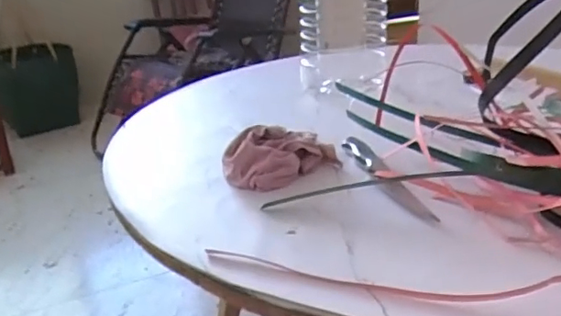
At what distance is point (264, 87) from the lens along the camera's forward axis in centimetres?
110.9

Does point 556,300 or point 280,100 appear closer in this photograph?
point 556,300

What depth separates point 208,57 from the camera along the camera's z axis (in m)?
2.43

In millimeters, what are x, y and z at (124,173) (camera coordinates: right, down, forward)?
(-212, 20, 729)

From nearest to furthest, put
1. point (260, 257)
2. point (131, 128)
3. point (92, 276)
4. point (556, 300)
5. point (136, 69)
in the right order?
point (556, 300)
point (260, 257)
point (131, 128)
point (92, 276)
point (136, 69)

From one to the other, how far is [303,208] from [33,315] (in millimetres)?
1161

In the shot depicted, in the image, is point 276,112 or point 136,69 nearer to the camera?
point 276,112

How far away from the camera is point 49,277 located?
64.20 inches

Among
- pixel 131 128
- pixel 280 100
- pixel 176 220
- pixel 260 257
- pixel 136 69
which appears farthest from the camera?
pixel 136 69

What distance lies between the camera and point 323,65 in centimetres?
108.6

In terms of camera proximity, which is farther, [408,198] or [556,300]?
[408,198]

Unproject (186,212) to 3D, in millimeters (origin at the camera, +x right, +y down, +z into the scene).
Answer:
(-110, 64, 634)

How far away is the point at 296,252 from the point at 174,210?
0.17 meters

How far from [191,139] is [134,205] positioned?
22.4 centimetres

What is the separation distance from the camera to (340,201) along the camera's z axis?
2.110 feet

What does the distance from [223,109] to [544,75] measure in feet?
1.99

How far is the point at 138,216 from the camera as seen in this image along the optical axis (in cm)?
62.4

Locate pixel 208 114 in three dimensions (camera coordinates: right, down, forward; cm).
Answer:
(-13.1, -7.9, 97.9)

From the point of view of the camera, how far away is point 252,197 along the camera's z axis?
66.3 cm

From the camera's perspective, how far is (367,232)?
0.58 meters

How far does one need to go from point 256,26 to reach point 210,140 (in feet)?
6.74

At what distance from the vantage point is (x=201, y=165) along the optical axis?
0.75m

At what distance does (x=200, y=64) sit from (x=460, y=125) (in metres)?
1.74
